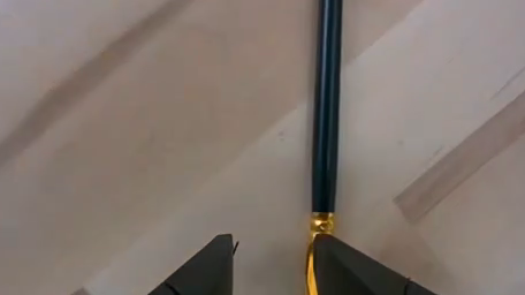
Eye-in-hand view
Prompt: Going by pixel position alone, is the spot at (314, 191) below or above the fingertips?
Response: Above.

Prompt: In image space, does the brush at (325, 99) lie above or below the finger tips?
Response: Above.

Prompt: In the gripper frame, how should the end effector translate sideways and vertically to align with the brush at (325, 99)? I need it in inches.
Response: Right: 0.6 inches; up: 1.6 inches.

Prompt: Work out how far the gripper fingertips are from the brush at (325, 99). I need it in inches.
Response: 1.9 inches.

